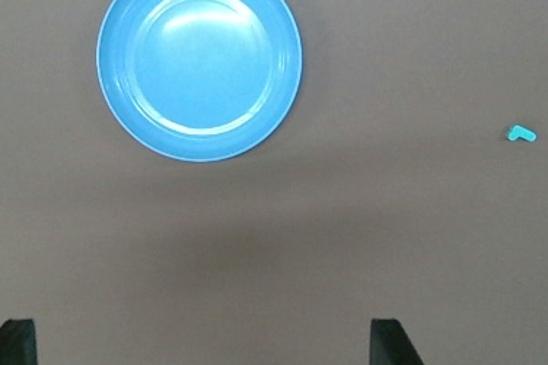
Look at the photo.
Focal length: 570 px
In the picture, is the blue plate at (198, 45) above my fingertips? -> yes
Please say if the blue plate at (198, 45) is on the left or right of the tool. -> left
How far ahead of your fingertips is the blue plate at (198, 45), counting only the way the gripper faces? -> 0.40 m
